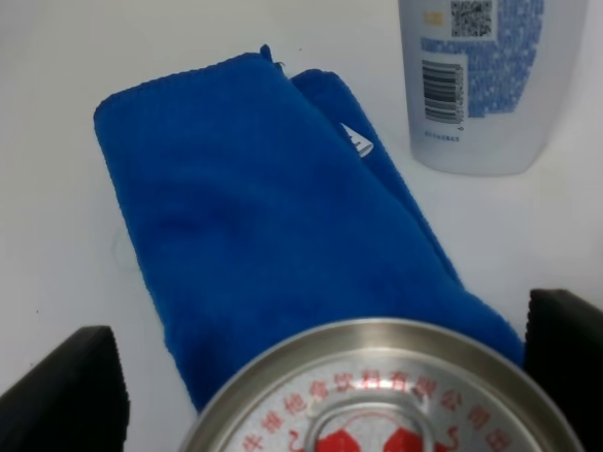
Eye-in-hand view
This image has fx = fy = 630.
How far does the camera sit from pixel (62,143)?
about 12.0 inches
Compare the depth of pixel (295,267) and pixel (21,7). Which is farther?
pixel (21,7)
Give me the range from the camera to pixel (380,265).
about 6.6 inches
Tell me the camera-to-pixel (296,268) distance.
about 6.7 inches
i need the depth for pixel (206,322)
about 6.3 inches
